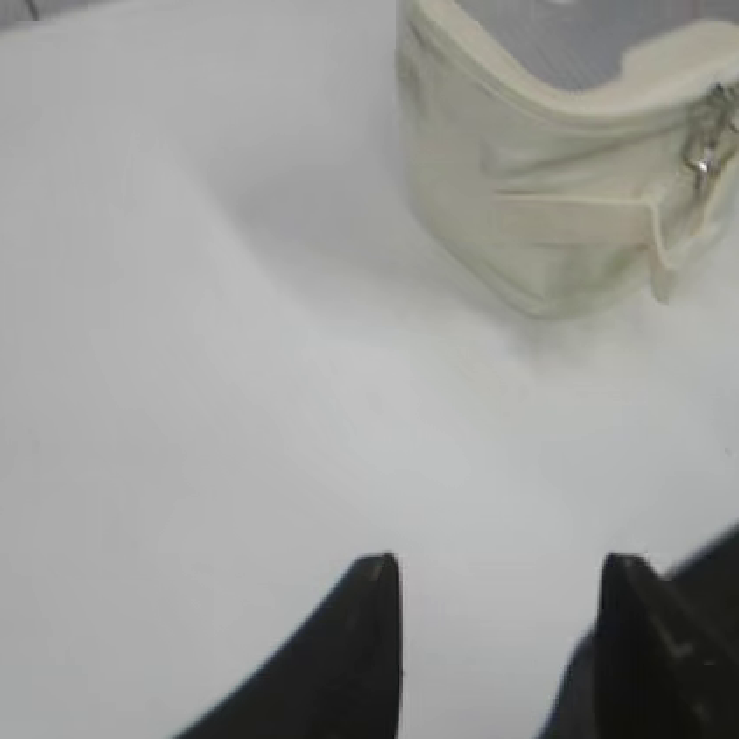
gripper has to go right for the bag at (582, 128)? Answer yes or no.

yes

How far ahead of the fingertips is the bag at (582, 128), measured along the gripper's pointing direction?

I'd say 27.7 cm.

